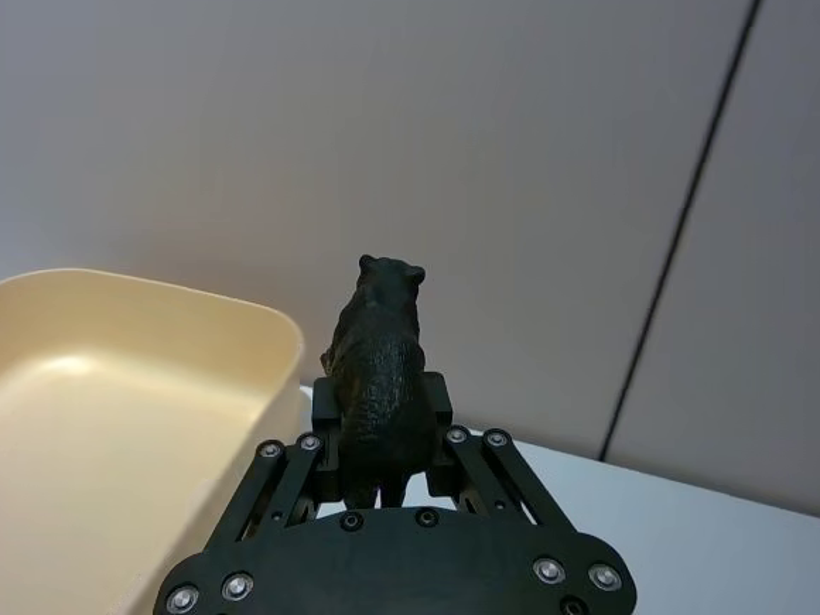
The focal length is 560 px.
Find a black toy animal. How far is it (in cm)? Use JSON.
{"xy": [379, 344], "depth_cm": 15.5}
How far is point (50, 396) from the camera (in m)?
0.413
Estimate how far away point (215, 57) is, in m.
0.344
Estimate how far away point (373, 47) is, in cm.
31.2
